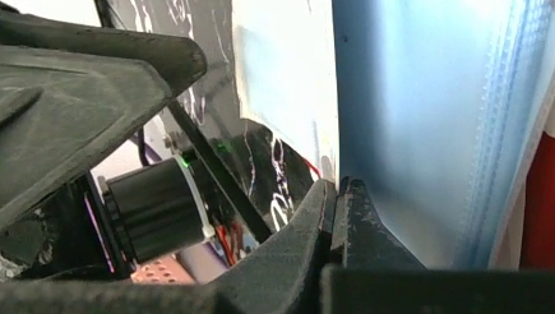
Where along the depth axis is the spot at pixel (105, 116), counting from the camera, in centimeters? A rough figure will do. roughly 17 cm
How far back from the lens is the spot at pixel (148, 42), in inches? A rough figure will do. roughly 8 in
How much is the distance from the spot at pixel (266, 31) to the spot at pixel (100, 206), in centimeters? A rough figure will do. roughly 22 cm
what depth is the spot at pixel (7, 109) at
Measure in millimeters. roughly 168 mm
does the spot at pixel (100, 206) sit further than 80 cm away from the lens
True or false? false
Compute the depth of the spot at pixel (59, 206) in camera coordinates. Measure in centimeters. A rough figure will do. roughly 34 cm
